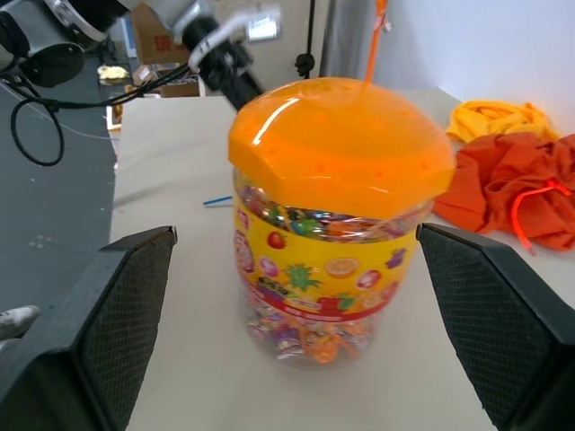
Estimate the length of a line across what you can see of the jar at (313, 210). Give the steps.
True size ≈ 23.3 cm
Edge pixels: (253, 338), (374, 85)
Size in the image = √((374 - 253)² + (338 - 85)²) = 280 px
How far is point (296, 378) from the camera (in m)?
0.300
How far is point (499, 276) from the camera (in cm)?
6.8
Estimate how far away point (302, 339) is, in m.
0.282
